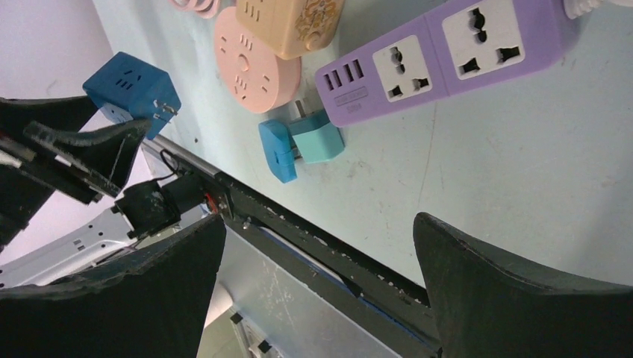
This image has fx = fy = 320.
how far is the tan cube adapter at x=293, y=25 in front of gripper along the direction its pointing
Answer: Approximately 5.2 in.
Tell the distance of the fingers tips to the dark blue cube socket adapter at x=131, y=89.
Answer: Approximately 10.7 in.
Is my end effector aligned on the tan cube adapter at x=293, y=25 inside 0.7 in? Write 1 for yes and 0 for no.
Answer: 0
